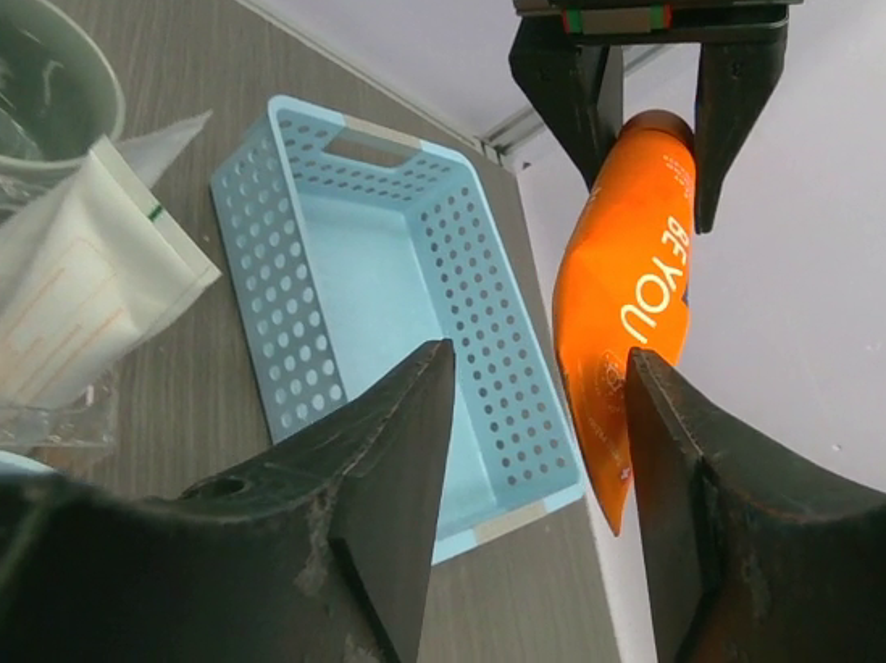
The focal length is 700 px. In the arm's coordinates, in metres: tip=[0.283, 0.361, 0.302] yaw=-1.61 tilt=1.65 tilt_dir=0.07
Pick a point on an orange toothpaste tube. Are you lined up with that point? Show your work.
Orange toothpaste tube: pixel (622, 308)
Where the gripper would land, going straight down: (533, 356)
Gap right in the picture ≈ 0.008 m
Gap up in the picture ≈ 0.009 m
Picture right, in the arm's axes = (cos(yaw), sin(yaw)) = (cos(-1.61), sin(-1.61)) = (-0.039, -0.999)
Picture up, in the arm's axes = (-sin(yaw), cos(yaw)) = (0.999, -0.039)
Move = gap right × picture right + gap up × picture up = 0.008 × (-0.039, -0.999) + 0.009 × (0.999, -0.039) = (0.009, -0.008) m
Goal = tip + move = (0.283, 0.361) + (0.009, -0.008) = (0.292, 0.353) m
Distance to move = √(0.009² + (-0.008)²) = 0.012 m
Lined up (within 0.02 m)? 0.012 < 0.02, so yes
